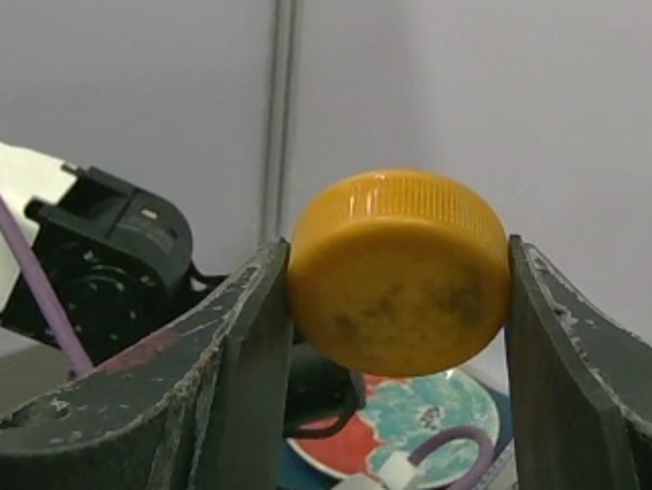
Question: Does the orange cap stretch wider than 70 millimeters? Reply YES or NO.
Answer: NO

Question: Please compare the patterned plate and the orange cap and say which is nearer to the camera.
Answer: the orange cap

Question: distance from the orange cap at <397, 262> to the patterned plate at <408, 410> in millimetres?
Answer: ~719 millimeters

